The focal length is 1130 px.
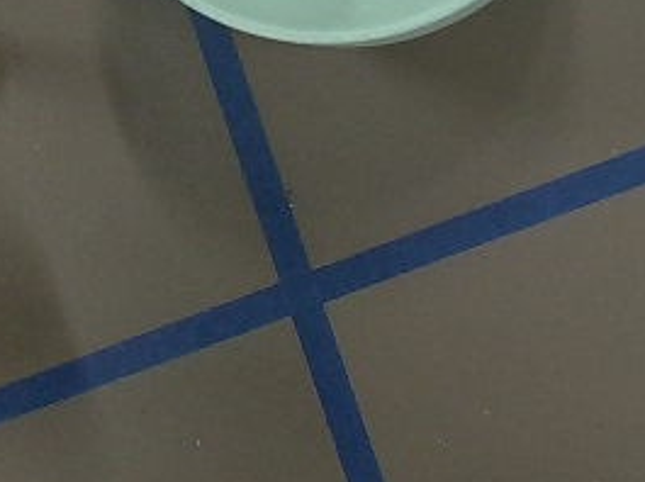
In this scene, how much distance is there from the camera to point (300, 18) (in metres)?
0.293

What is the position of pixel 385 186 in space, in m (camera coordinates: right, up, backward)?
(0.018, 0.016, -0.324)

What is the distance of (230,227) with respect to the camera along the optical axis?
33.5 centimetres

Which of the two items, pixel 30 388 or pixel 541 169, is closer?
pixel 541 169

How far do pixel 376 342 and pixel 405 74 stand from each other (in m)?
0.077

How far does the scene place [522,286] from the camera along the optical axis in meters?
0.312

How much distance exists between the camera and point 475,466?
1.023 feet

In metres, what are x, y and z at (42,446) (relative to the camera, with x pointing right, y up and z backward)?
(-0.081, -0.060, -0.346)

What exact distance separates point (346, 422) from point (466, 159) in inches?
3.22

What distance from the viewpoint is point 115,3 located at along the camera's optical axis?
34.8 centimetres

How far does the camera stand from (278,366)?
329 mm

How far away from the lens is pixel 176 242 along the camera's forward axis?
0.339m

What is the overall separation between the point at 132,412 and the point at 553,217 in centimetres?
13.4

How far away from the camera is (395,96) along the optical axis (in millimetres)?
324

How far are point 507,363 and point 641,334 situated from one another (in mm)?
38

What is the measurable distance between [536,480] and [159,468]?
0.109 m

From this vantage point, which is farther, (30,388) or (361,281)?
(30,388)

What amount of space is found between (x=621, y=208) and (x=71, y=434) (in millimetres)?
172

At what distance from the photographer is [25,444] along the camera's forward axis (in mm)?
347

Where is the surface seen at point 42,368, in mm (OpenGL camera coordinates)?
(-81, -38, -347)
